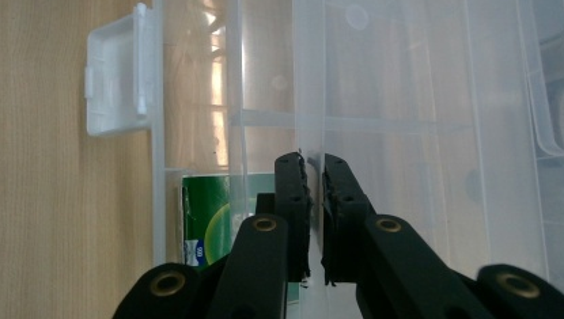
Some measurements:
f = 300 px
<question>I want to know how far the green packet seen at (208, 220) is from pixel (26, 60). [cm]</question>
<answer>I get 18.5 cm.</answer>
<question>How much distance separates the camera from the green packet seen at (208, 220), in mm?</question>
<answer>About 175 mm from the camera.</answer>
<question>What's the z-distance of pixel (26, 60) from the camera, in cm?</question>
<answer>Approximately 21.5 cm.</answer>
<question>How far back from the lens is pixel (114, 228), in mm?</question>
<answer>It's about 226 mm away.</answer>
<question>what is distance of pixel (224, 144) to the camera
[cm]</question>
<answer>I'd say 26.8 cm.</answer>
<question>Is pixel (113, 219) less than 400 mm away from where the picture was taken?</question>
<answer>Yes.</answer>
